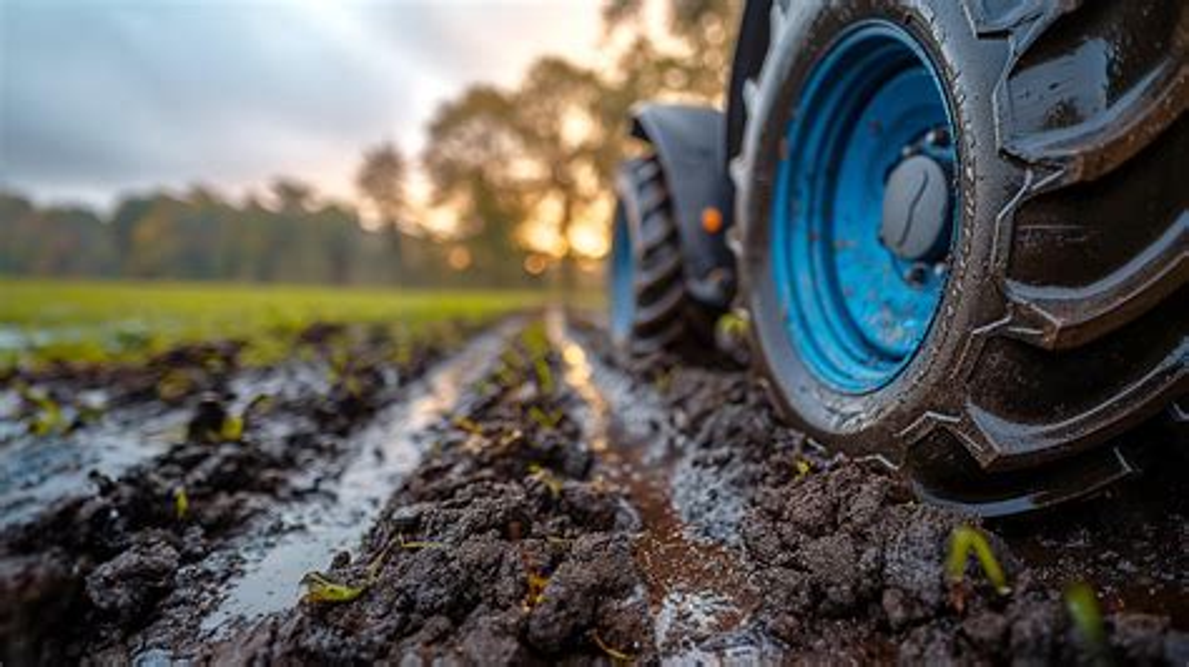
**Question:** Work out whether the blue wheel rim at pixel <846, 209> or the wheel center cap at pixel <916, 209> is the more distant one.
1: the wheel center cap
2: the blue wheel rim
**Answer:** 2

**Question:** Tell me the actual length of the blue wheel rim at pixel <846, 209>.
1: 3.3 feet
2: 6.4 feet
3: 1.7 feet
**Answer:** 1

**Question:** Length of the wheel center cap at pixel <916, 209>?
1: 0.8 feet
2: 0.5 feet
**Answer:** 1

